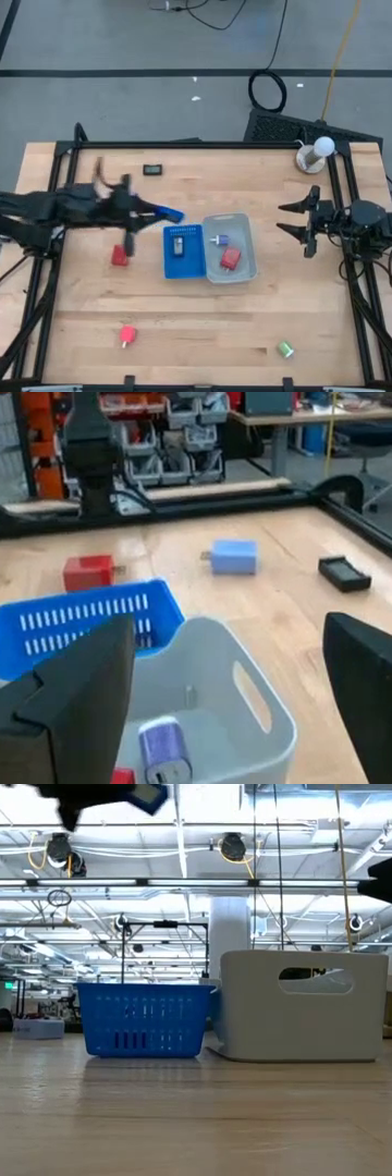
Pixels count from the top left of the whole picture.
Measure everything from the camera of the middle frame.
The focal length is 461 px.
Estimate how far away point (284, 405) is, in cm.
223.7
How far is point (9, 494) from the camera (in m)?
2.796
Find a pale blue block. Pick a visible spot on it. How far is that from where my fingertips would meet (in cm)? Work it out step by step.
Where the fingertips would meet: pixel (227, 632), depth ~ 10.9 cm
Pale blue block: pixel (234, 558), depth ~ 54.8 cm
Forward = object depth - fingertip depth = 54.8 - 10.9 = 43.9 cm
Right of the fingertips ~ 5.1 cm
Down from the fingertips ~ -1.3 cm
Distance = sqrt(forward**2 + right**2 + down**2) = sqrt(43.9**2 + 5.1**2 + (-1.3)**2) = 44.2 cm
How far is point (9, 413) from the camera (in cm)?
249.3
